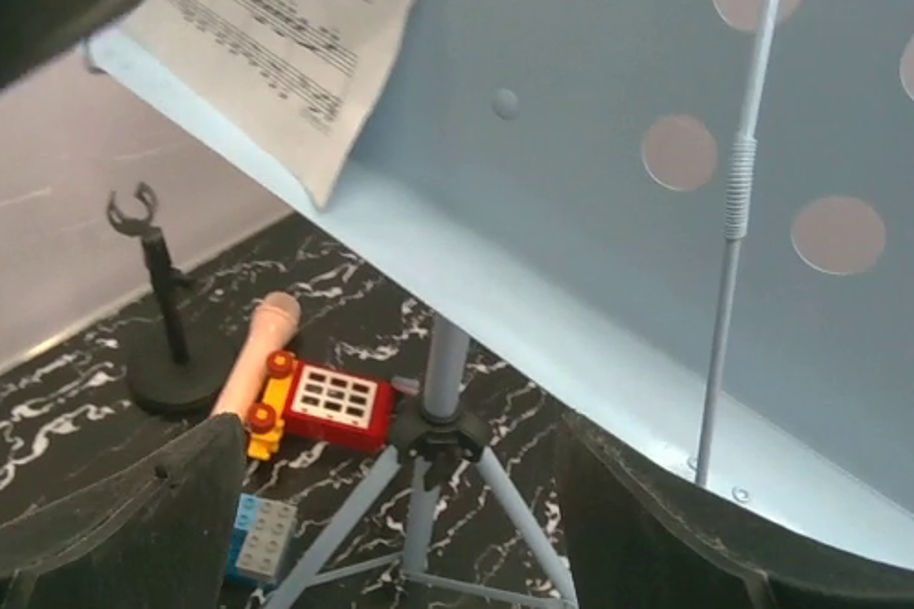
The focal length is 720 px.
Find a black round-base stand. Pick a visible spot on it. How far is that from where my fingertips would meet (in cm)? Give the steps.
Where the fingertips would meet: at (396, 434), depth: about 14.9 cm
Black round-base stand: at (168, 387), depth: about 72.4 cm
Forward = object depth - fingertip depth = 72.4 - 14.9 = 57.5 cm
Right of the fingertips: about -23.5 cm
Down from the fingertips: about 2.9 cm
Straight-line distance = sqrt(forward^2 + right^2 + down^2) = sqrt(57.5^2 + (-23.5)^2 + 2.9^2) = 62.2 cm
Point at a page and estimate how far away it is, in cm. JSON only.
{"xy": [278, 13], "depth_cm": 25.3}
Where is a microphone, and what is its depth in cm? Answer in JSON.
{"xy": [278, 313], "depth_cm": 76.2}
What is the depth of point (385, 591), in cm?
61.9
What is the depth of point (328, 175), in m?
0.247
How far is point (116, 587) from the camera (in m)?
0.085
